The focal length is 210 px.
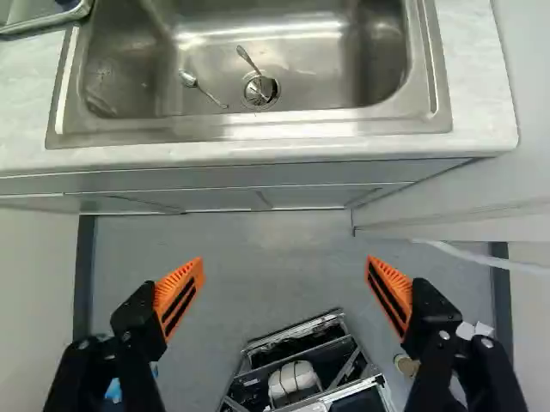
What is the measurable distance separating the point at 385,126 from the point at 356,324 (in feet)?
3.745

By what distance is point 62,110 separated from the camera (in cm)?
33.5

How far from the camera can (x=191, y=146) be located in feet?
1.039

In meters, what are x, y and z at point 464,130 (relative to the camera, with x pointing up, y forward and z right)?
(0.122, 0.289, 0.261)

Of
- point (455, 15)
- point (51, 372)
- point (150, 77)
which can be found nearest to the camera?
point (455, 15)

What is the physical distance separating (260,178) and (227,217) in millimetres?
842

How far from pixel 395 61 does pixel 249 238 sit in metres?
1.017

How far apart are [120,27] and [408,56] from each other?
0.561 m

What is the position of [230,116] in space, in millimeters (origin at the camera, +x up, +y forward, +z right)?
(152, 315, -79)

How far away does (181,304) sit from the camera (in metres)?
0.145

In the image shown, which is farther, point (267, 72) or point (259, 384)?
point (259, 384)

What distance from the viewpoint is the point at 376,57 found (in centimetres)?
41.7

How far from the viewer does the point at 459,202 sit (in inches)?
15.01

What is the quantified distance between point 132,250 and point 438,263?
5.819 feet

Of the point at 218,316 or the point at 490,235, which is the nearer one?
the point at 490,235

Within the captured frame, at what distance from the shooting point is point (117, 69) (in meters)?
0.408

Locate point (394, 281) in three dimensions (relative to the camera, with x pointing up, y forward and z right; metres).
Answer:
(-0.045, 0.139, 0.076)

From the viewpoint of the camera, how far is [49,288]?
1.048 meters

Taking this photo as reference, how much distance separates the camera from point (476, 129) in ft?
0.945

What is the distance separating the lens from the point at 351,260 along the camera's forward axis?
3.805 ft

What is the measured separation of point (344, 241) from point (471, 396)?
1.107 metres

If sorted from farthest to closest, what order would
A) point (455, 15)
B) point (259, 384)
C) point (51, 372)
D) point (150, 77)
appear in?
point (51, 372) → point (259, 384) → point (150, 77) → point (455, 15)

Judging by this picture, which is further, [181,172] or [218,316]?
[218,316]
